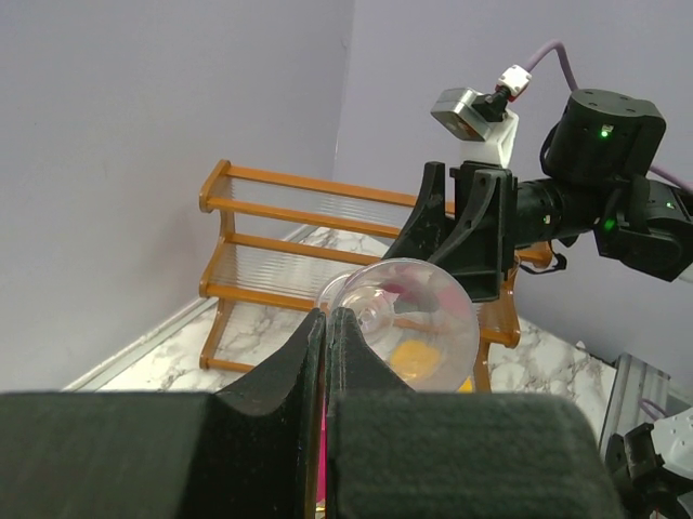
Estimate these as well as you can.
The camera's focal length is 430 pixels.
Question: Between the spot at (566, 138) and the spot at (217, 202), how far is it in m? Round it.
Answer: They're about 0.43 m apart.

Question: Checking: how far is the spot at (597, 107) from my camera right now in m? Round it.
Answer: Close to 0.31 m.

Question: What is the distance between the camera and the spot at (217, 202) in m? Round it.
Answer: Maybe 0.58 m.

Question: does the spot at (566, 138) sit closer to the lens than the spot at (85, 456) does
Reply YES or NO.
Answer: NO

Question: Can you tell me whether the spot at (439, 235) or the spot at (650, 495) is closer to the camera?
Answer: Looks like the spot at (439, 235).

Question: How far off is the spot at (162, 91) from whoever took this picture in m? Round it.
Answer: Somewhere near 0.57 m.

Question: Compute the norm of the vector from the spot at (85, 456) to the spot at (162, 91). Report lengths in m. Round it.
Answer: Best guess: 0.64 m.

Question: how far the spot at (650, 495) from the spot at (439, 235)
Report lengths in m. Round it.
Answer: 0.49 m or so.

